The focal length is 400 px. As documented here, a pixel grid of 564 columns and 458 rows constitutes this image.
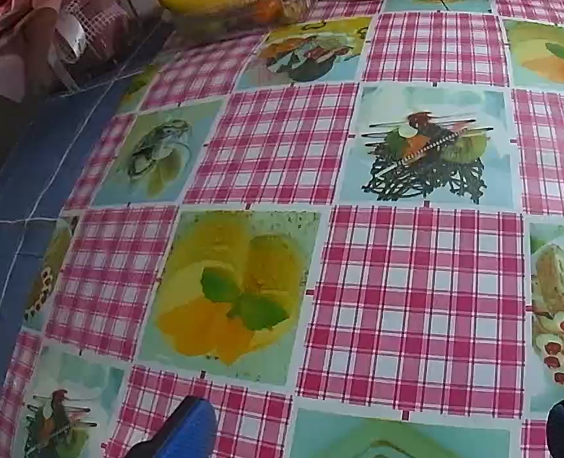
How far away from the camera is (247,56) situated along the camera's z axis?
0.392m

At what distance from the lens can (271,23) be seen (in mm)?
415

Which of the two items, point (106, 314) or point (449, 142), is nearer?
point (449, 142)

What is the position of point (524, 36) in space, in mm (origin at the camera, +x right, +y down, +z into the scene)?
(211, -192, 295)

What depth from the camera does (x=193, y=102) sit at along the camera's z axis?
1.252ft

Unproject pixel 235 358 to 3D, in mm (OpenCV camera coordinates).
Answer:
(-30, 76, 230)

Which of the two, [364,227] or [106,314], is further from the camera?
[106,314]

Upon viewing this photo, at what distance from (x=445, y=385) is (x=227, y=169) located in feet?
0.738

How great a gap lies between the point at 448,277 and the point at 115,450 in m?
0.243

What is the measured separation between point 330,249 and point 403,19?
265 millimetres

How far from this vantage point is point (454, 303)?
20.2cm

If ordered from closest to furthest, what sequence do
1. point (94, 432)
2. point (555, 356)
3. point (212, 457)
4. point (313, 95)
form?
point (555, 356) < point (212, 457) < point (94, 432) < point (313, 95)

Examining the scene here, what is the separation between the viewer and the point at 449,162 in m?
0.250

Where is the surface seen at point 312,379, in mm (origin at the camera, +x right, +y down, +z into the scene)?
(15, 82, 207)

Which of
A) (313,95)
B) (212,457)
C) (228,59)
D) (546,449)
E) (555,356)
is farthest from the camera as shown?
(228,59)

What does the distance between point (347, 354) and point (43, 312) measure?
283mm

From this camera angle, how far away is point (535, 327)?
178 mm

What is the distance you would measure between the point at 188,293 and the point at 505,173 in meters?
0.227

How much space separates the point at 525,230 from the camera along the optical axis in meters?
0.207

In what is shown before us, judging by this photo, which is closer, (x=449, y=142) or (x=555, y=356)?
(x=555, y=356)

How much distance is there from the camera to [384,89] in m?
0.305

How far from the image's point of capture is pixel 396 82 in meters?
0.306

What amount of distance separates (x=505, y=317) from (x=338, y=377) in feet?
0.321
